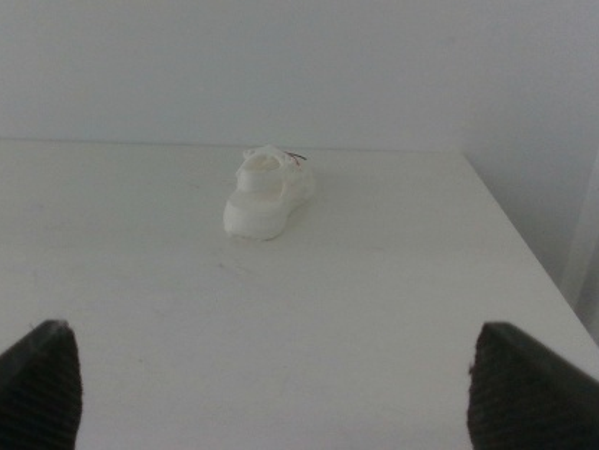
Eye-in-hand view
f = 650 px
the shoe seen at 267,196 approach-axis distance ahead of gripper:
357 millimeters
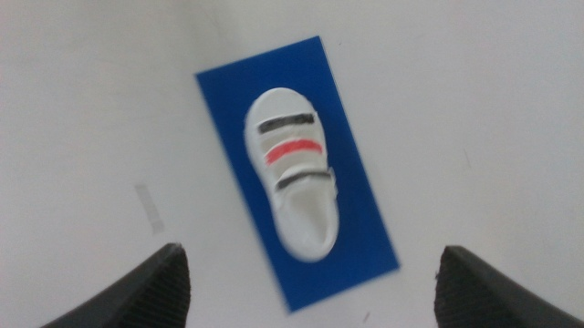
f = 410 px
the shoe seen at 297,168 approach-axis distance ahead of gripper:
157 millimeters
